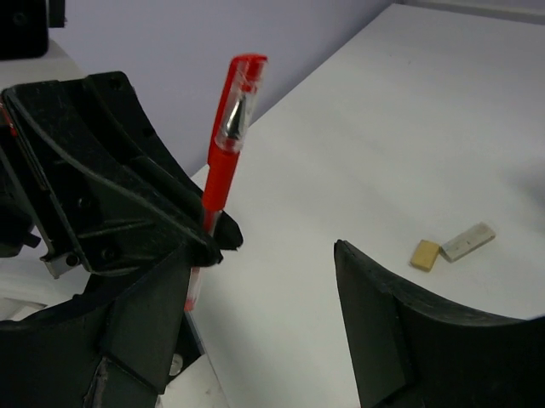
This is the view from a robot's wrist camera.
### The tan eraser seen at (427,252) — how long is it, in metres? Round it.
around 0.03 m

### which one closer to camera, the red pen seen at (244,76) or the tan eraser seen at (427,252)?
That would be the red pen.

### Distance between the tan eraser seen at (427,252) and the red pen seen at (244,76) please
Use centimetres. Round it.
Roughly 34 cm in a straight line.

